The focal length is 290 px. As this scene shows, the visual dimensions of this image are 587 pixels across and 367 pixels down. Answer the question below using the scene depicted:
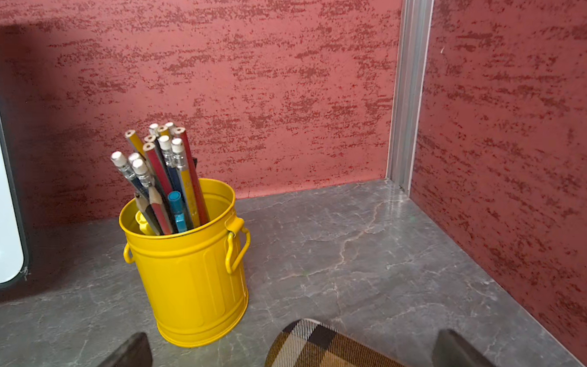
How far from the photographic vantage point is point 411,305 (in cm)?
28.5

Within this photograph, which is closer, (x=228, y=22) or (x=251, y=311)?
(x=251, y=311)

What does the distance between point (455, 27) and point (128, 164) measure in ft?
1.37

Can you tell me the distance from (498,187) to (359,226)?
17.0 centimetres

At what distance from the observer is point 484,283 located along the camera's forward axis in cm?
30.4

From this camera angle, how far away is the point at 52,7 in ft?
1.19

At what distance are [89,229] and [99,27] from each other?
266 millimetres

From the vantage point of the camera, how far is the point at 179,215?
0.665 ft

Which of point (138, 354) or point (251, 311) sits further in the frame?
point (251, 311)

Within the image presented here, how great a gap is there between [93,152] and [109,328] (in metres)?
0.27

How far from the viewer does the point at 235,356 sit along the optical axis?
0.25 metres

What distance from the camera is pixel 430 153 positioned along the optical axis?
0.47 metres

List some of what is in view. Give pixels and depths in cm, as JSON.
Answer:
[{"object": "yellow pencil cup", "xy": [193, 272], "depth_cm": 22.7}]

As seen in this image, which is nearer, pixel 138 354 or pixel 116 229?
pixel 138 354

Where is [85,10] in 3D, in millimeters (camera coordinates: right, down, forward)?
(-267, -207, 369)

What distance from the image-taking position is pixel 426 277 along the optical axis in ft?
1.03

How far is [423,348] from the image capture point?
0.25 m

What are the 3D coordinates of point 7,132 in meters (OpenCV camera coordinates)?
(-0.269, -0.045, 0.268)
